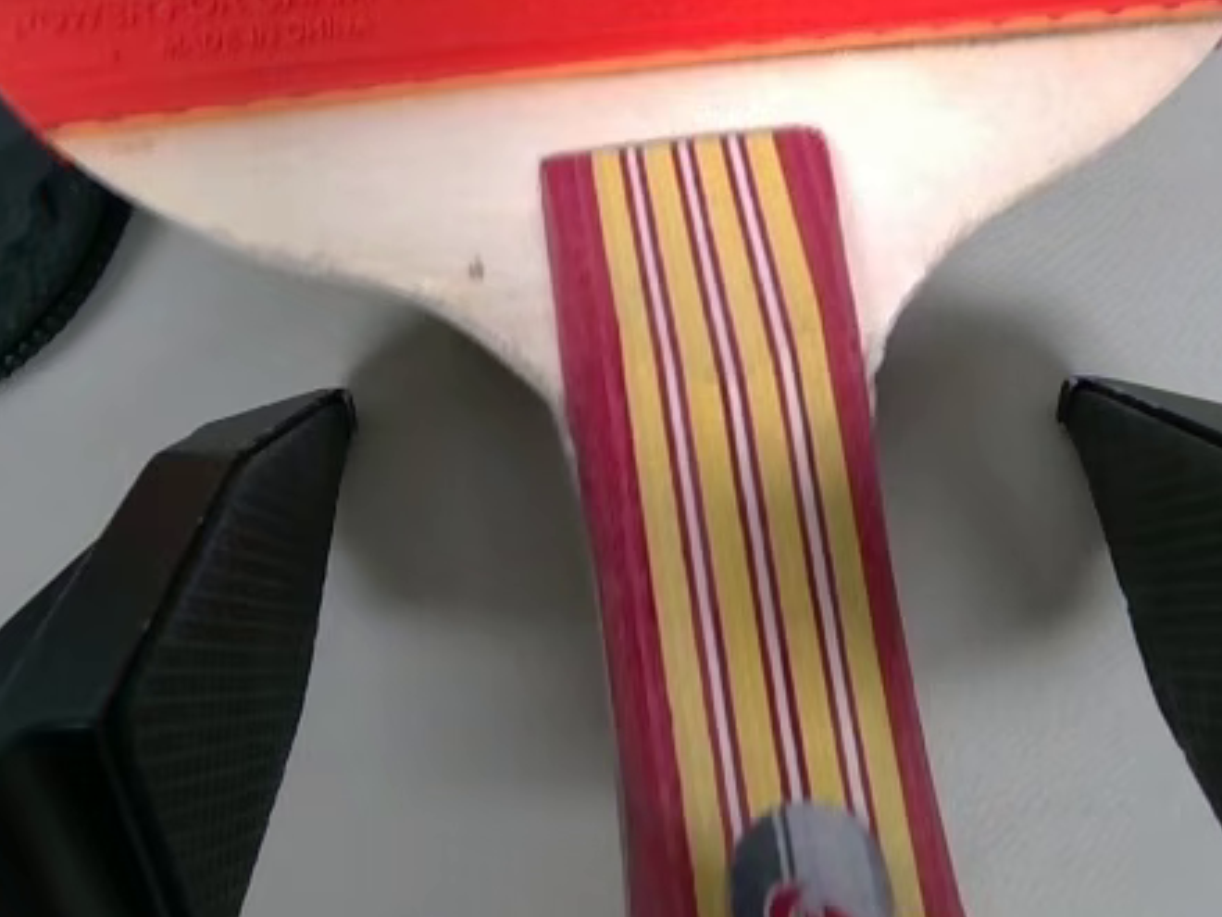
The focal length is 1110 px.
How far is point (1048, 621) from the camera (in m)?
0.107
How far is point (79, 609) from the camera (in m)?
0.067
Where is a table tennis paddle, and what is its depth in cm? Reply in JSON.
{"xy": [617, 9], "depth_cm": 9.8}
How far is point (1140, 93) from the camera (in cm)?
10.3
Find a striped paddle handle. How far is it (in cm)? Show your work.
Pixel: (709, 348)
Edges: (599, 587), (886, 552)
Size in the image = √((886 − 599)² + (587 − 552)²) = 289 px
Actual size ≈ 2.0 cm
Depth = focal length × actual size ÷ size in the image = 1110 × 2.0 ÷ 289 = 7.7 cm
